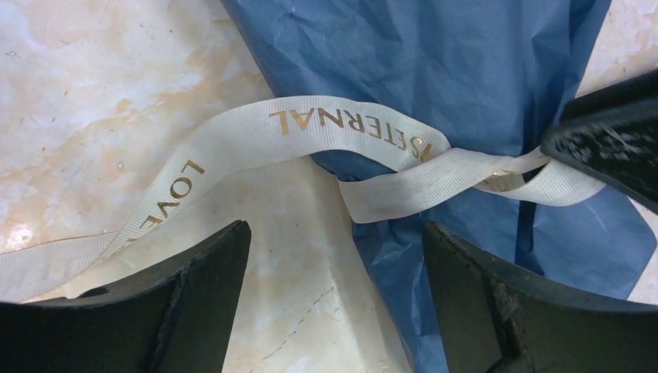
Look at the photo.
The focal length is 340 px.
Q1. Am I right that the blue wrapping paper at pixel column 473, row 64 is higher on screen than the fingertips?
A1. yes

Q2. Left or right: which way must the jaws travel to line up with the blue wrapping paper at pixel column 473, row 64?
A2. right

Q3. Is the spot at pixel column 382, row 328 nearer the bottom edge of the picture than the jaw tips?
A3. yes

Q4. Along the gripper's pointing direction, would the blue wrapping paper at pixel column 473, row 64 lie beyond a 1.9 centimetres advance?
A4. yes

